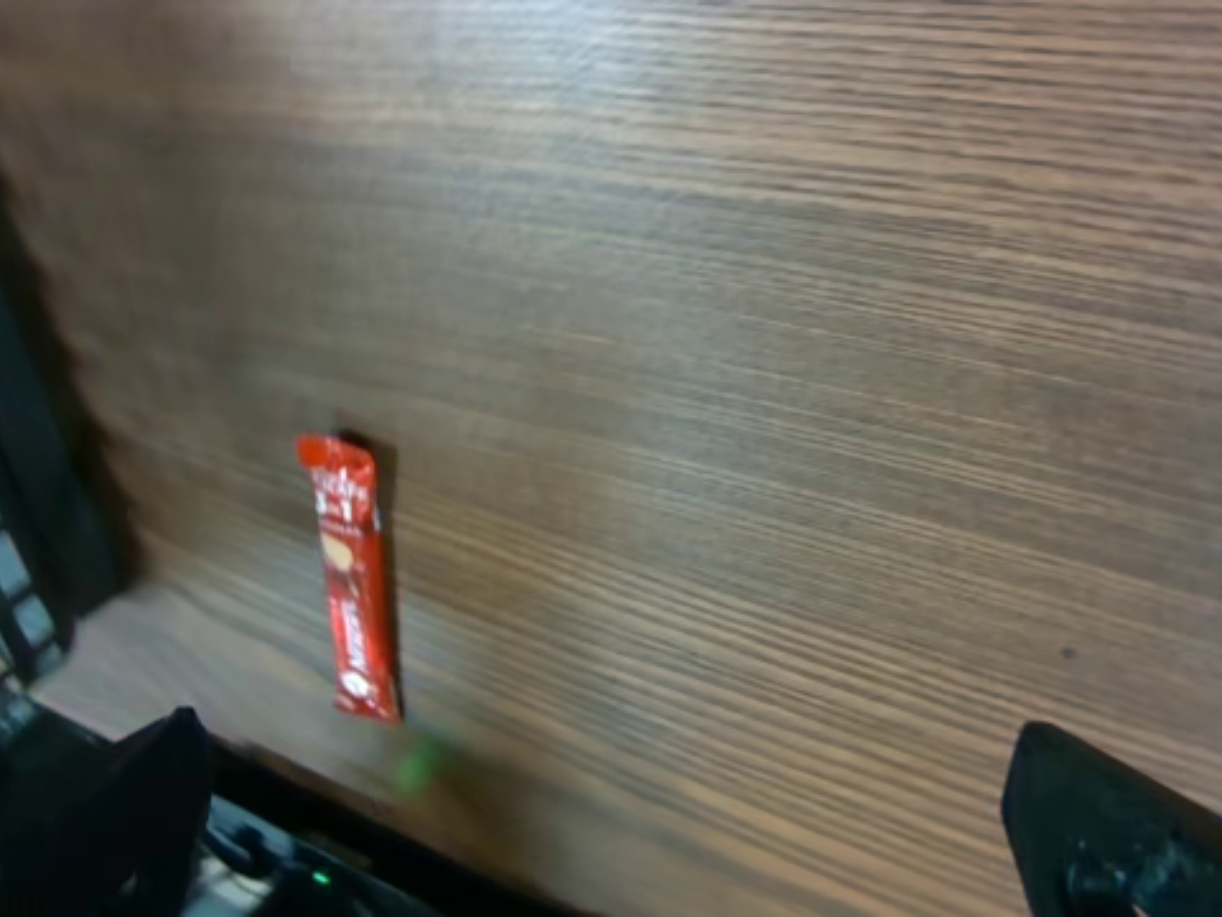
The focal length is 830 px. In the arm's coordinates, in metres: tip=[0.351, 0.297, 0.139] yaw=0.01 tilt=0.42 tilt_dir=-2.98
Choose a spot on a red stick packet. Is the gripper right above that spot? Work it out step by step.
Red stick packet: at (342, 469)
Spot straight below the gripper: (843, 344)
Error right in the picture ≈ -0.171 m
Error up in the picture ≈ -0.073 m
Picture right, in the arm's axes = (cos(yaw), sin(yaw)) = (cos(0.01), sin(0.01)) = (1.000, 0.010)
Picture up, in the arm's axes = (-sin(yaw), cos(yaw)) = (-0.010, 1.000)
Move = error right × picture right + error up × picture up = -0.171 × (1.000, 0.010) + (-0.073) × (-0.010, 1.000) = (-0.170, -0.075) m
New position = tip + move = (0.351, 0.297) + (-0.170, -0.075) = (0.181, 0.222) m
Length of the move = √((-0.170)² + (-0.075)²) = 0.186 m
Lined up (within 0.02 m)? 0.186 ≥ 0.02, so no
